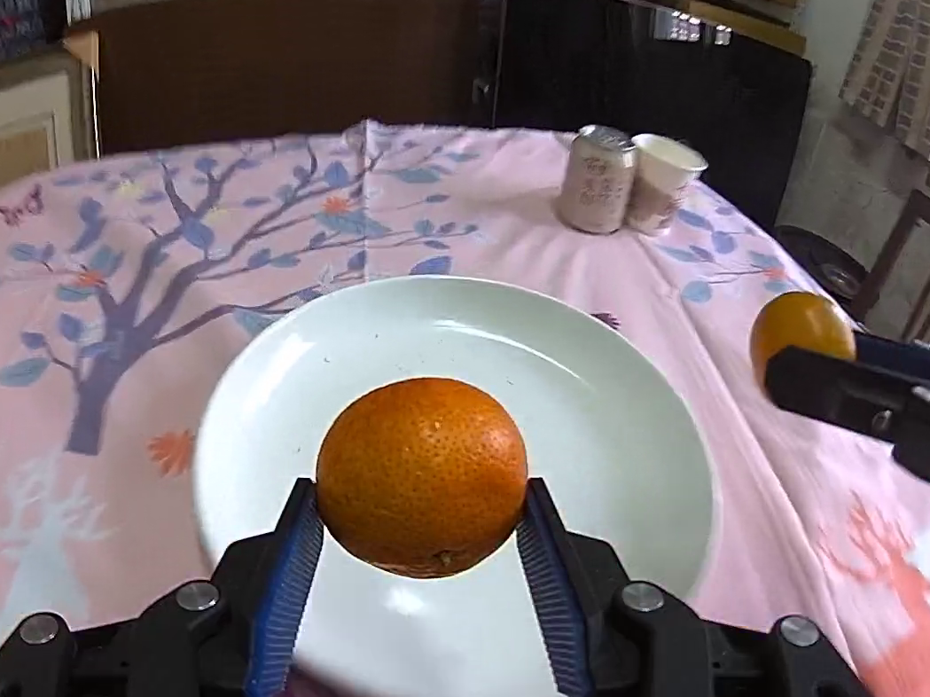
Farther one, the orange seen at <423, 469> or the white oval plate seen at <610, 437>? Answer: My answer is the white oval plate.
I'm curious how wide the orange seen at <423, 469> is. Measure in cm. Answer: Around 4.2 cm across.
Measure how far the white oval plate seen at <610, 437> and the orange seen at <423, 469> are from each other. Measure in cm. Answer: ~22.6 cm
